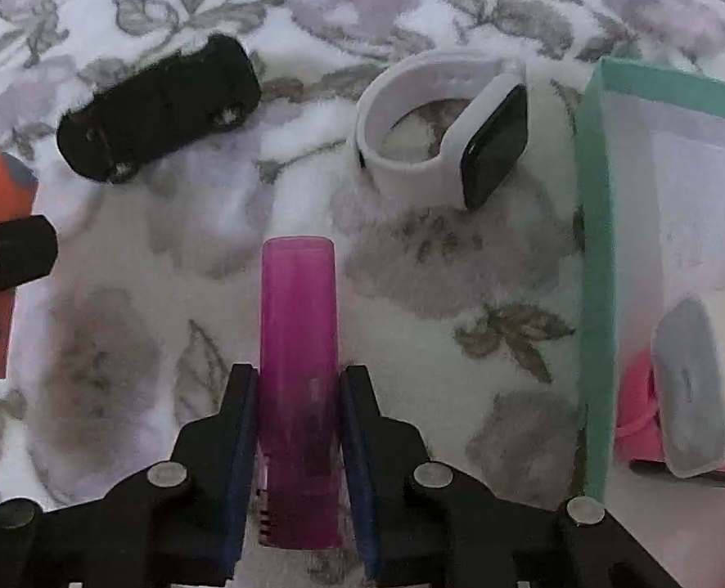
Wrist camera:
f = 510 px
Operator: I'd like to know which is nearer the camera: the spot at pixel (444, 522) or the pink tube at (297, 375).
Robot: the spot at pixel (444, 522)
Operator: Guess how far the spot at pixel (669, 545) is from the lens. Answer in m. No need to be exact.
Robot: 0.12 m
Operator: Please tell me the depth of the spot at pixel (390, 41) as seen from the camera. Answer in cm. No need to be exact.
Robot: 18 cm
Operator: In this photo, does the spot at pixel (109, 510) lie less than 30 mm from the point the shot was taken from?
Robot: no
